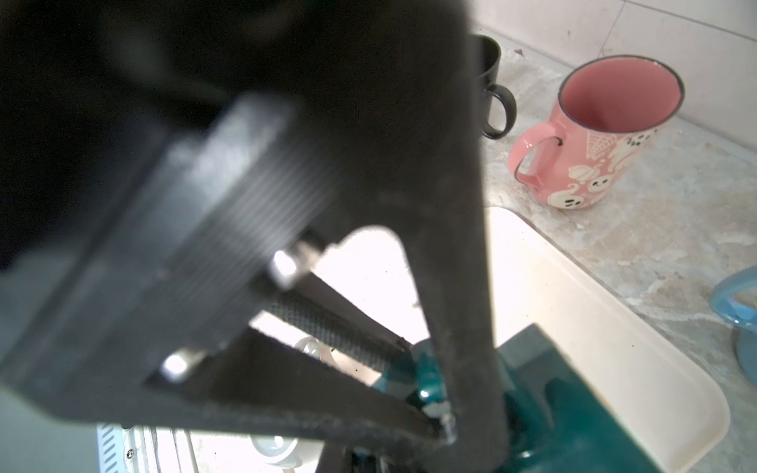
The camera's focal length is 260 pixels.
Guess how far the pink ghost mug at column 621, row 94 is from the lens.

25.4 centimeters

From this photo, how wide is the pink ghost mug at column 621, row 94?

8.7 centimeters

